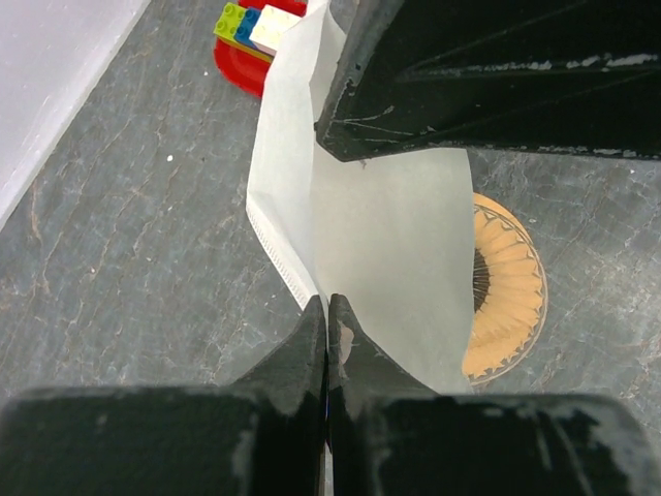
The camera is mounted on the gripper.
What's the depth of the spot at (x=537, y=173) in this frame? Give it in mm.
361 mm
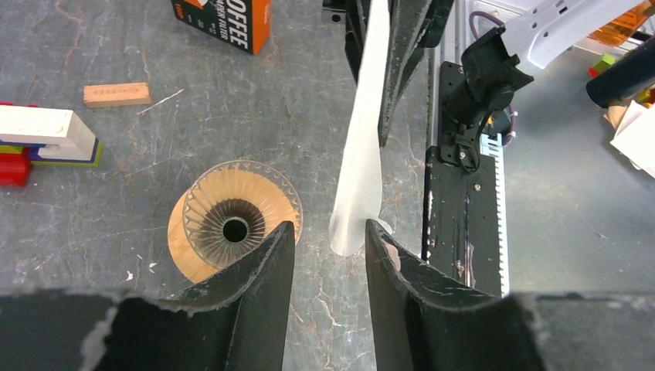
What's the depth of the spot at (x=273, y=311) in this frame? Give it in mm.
92 mm
